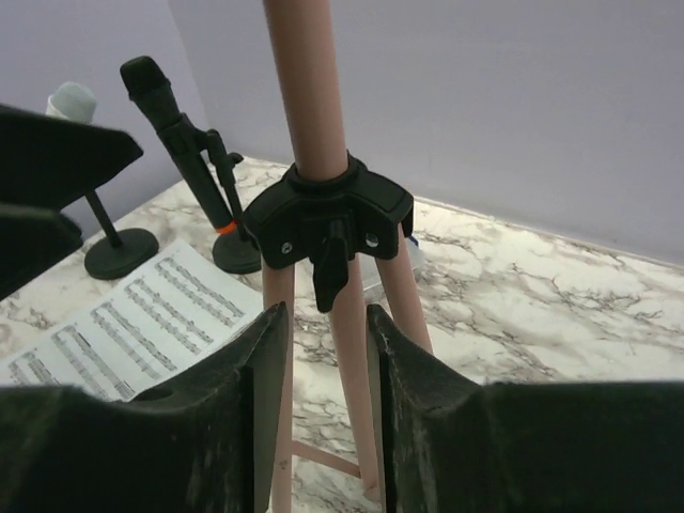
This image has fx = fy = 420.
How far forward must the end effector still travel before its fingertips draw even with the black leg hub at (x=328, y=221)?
Roughly 1 in ahead of the tips.
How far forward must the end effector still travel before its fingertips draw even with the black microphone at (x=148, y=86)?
Roughly 14 in ahead of the tips.
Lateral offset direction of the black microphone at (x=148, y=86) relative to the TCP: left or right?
My answer: left.
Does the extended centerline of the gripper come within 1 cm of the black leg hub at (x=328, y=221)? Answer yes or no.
no
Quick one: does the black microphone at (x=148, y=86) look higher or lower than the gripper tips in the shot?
In the shot, the black microphone at (x=148, y=86) appears higher than the gripper tips.
